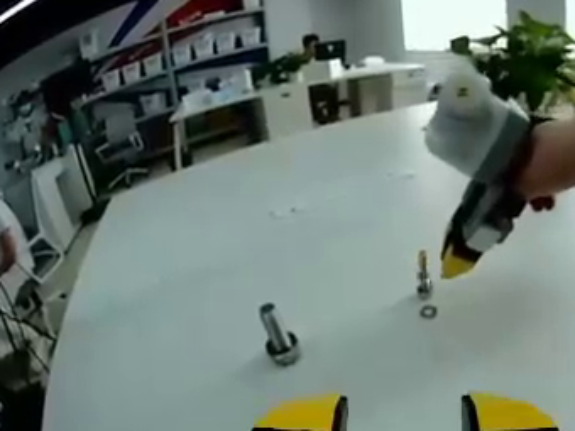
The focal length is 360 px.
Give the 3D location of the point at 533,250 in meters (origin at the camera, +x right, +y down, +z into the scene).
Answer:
(0.329, 0.046, 0.401)

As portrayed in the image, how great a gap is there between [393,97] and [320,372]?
3.12 metres

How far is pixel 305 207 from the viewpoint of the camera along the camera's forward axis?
68.5cm

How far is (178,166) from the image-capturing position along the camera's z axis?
3.26 metres

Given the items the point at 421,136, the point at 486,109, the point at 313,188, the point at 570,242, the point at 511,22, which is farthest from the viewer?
the point at 511,22

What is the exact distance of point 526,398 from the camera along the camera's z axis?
23.0 cm

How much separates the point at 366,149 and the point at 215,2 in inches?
207.62

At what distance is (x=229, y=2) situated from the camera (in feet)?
16.16

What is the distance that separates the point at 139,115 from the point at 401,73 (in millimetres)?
3818

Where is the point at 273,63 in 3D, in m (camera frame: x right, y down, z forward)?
(-0.222, -1.504, 3.393)

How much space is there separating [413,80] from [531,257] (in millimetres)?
3025

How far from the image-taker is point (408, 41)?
3.93 metres

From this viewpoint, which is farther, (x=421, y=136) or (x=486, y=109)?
(x=421, y=136)

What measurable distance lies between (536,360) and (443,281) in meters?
0.16

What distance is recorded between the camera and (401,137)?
0.98 m

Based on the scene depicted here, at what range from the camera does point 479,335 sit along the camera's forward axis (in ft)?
1.02

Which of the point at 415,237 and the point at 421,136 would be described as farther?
the point at 421,136

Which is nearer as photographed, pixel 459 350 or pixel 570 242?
pixel 459 350

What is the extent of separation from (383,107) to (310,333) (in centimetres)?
325.6

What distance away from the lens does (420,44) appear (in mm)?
3708

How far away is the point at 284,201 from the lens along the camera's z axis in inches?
28.77

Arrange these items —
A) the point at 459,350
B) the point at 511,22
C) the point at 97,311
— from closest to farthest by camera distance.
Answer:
the point at 459,350
the point at 97,311
the point at 511,22

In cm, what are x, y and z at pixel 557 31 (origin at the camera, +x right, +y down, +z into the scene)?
(66.4, -52.5, 66.5)
